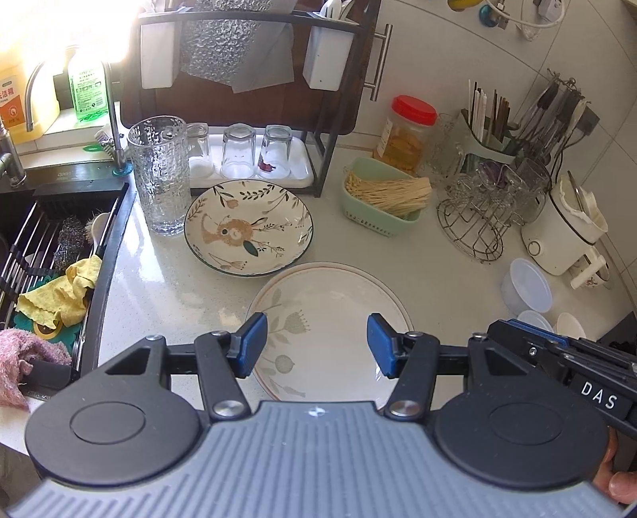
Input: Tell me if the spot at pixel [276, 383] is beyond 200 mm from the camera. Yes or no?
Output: yes
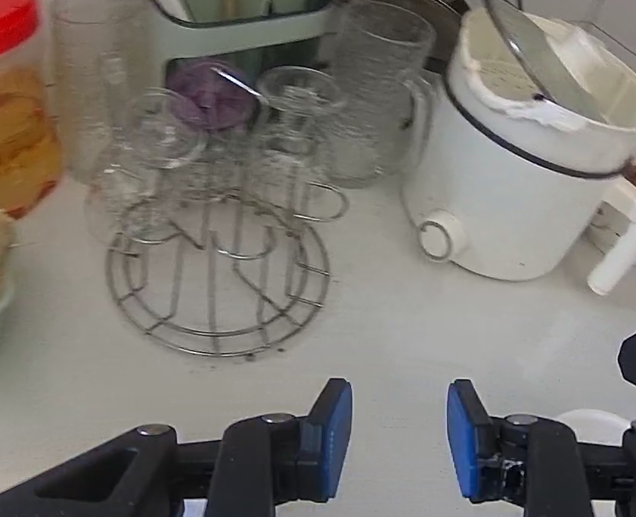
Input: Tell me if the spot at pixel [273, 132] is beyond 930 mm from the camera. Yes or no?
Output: no
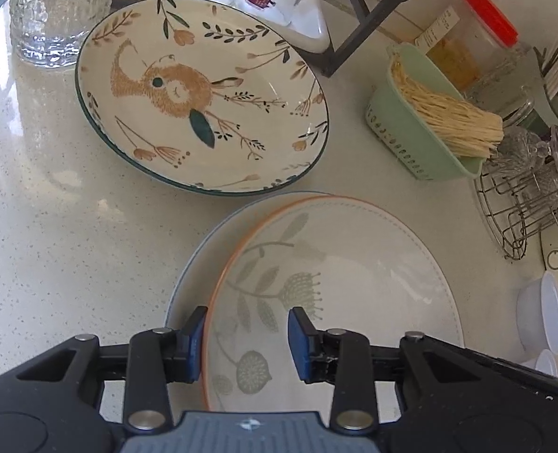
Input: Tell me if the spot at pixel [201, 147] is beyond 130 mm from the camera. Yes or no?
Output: yes
